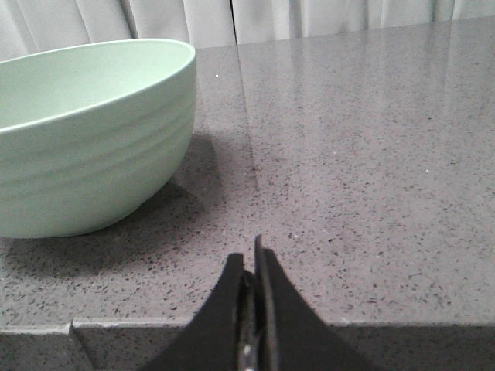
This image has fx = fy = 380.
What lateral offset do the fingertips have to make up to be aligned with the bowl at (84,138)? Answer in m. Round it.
It's 0.08m to the left.
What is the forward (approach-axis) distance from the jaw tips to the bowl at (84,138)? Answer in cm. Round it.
8cm more.
